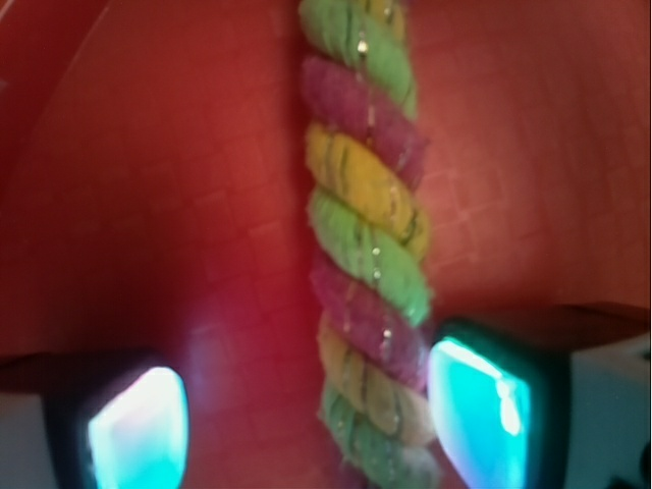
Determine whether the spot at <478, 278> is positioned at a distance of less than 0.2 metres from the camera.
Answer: Yes.
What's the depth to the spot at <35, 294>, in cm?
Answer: 7.6
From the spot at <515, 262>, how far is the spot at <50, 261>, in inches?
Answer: 4.3
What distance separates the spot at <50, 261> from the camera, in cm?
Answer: 7.6
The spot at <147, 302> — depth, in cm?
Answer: 7.7
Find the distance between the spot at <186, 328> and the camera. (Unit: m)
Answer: 0.078
